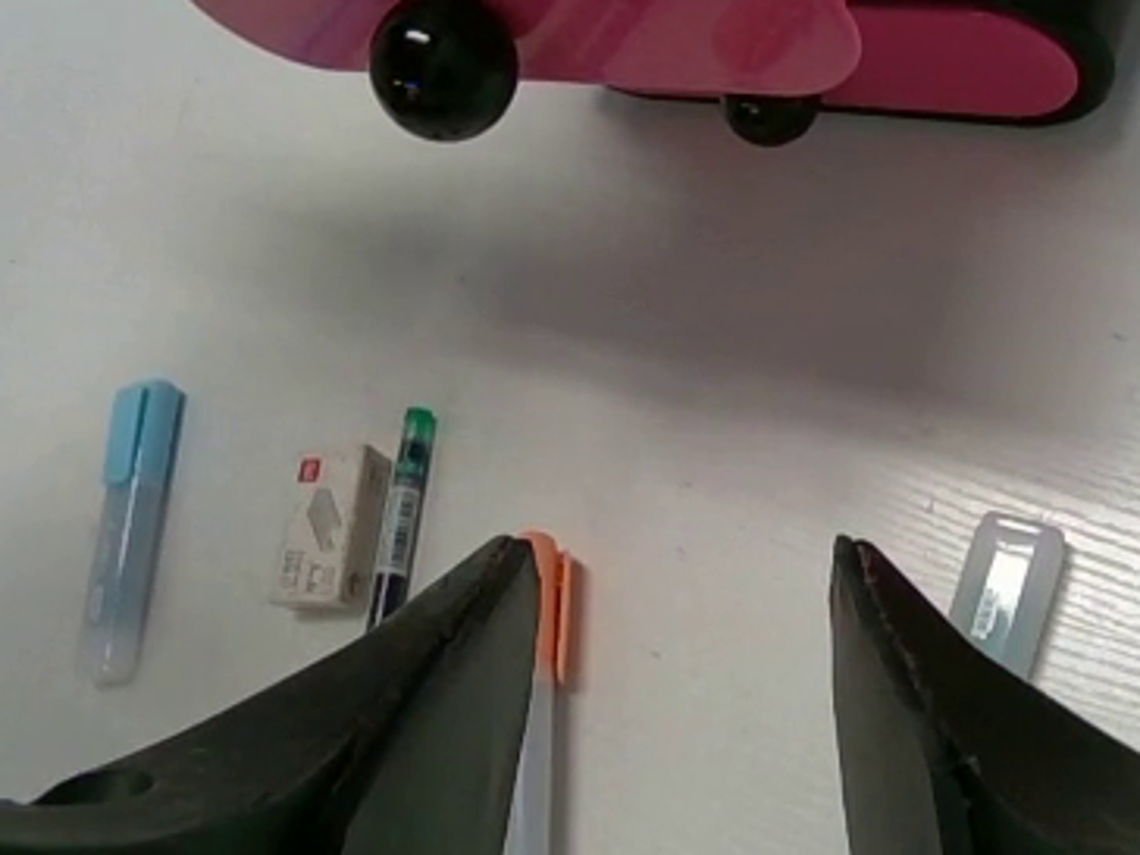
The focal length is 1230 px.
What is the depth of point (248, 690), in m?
0.423
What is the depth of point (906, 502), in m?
0.343
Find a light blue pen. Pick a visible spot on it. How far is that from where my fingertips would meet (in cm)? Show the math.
Where the fingertips would meet: at (681, 568), depth: about 14.9 cm
Light blue pen: at (145, 427), depth: about 47.4 cm
Forward = object depth - fingertip depth = 47.4 - 14.9 = 32.5 cm
Right of the fingertips: about -22.2 cm
Down from the fingertips: about -1.8 cm
Total distance = sqrt(forward^2 + right^2 + down^2) = sqrt(32.5^2 + (-22.2)^2 + (-1.8)^2) = 39.4 cm
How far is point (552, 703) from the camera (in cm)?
36.0
